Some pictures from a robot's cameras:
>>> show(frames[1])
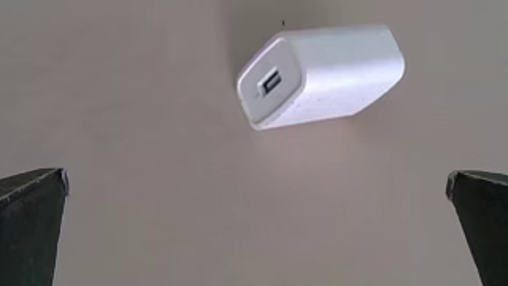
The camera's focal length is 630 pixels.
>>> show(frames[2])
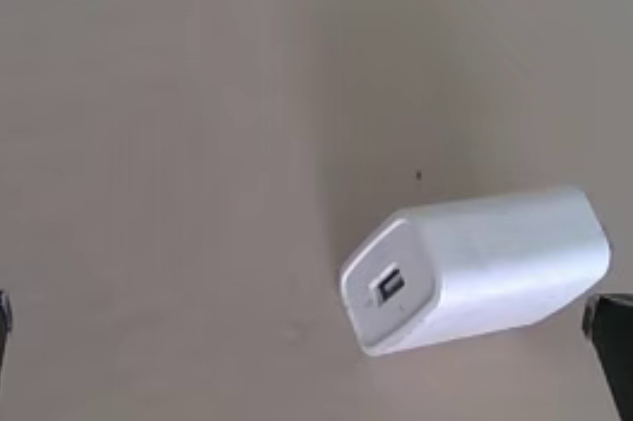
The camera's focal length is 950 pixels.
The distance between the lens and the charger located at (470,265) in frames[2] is 196 mm.
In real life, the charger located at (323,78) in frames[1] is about 61 mm long.
